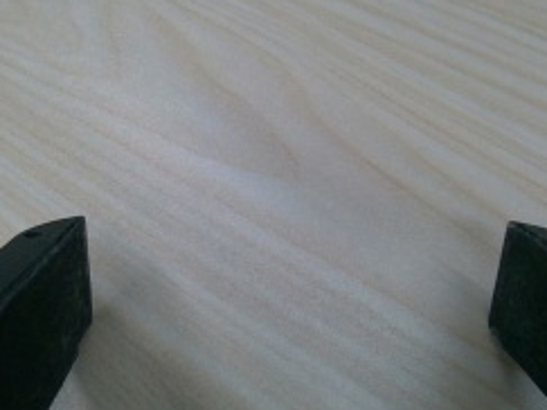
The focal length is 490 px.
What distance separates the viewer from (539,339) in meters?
0.079

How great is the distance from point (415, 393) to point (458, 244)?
0.035m

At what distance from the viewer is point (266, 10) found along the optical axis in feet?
0.481

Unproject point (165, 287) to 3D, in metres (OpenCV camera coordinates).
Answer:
(-0.023, 0.018, 0.103)

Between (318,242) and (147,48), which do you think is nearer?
(318,242)

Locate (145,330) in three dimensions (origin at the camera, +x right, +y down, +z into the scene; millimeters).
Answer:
(-26, 26, 99)

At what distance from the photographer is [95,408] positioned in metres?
0.091

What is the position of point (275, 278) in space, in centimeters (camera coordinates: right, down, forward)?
(0.0, 1.6, 10.6)

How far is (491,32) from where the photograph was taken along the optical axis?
0.146 m

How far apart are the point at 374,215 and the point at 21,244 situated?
0.246ft

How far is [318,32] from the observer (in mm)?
143

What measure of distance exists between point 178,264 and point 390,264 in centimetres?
4.6

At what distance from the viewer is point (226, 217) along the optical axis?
0.367 feet

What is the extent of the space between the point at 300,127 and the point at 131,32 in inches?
2.29

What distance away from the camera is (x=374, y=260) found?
0.109 meters

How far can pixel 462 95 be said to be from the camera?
0.134 m

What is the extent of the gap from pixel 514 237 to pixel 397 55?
0.075 metres

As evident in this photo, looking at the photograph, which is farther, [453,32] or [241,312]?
[453,32]

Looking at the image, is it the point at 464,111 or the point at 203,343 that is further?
the point at 464,111

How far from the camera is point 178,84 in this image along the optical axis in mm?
131

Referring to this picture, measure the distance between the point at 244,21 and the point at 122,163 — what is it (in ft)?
0.191
